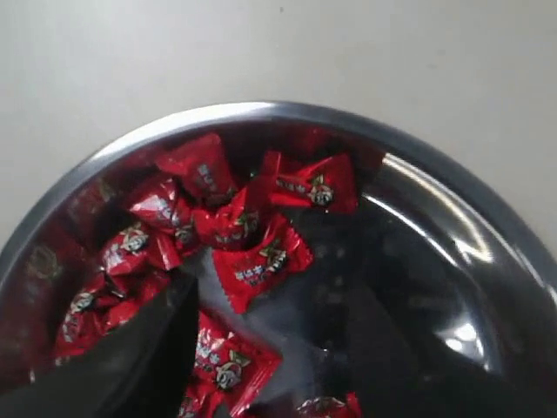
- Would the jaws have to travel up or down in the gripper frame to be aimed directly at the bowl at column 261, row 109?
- up
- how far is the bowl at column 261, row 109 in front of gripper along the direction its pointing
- approx. 6.0 centimeters
